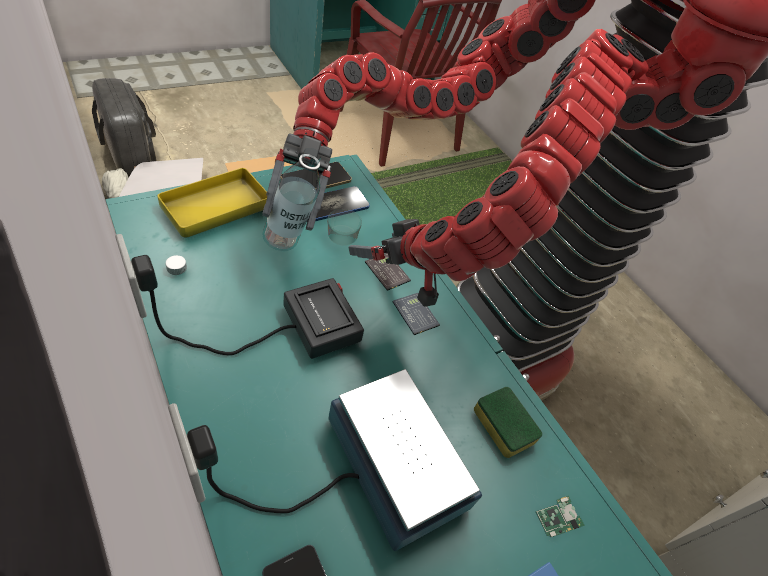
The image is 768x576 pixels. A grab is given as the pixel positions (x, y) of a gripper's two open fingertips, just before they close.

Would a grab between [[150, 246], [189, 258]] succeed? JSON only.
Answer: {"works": false, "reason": "misses"}

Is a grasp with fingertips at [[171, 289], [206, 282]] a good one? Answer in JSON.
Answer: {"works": false, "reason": "misses"}

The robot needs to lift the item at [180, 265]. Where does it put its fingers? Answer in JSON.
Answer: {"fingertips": [[159, 270], [193, 264]]}

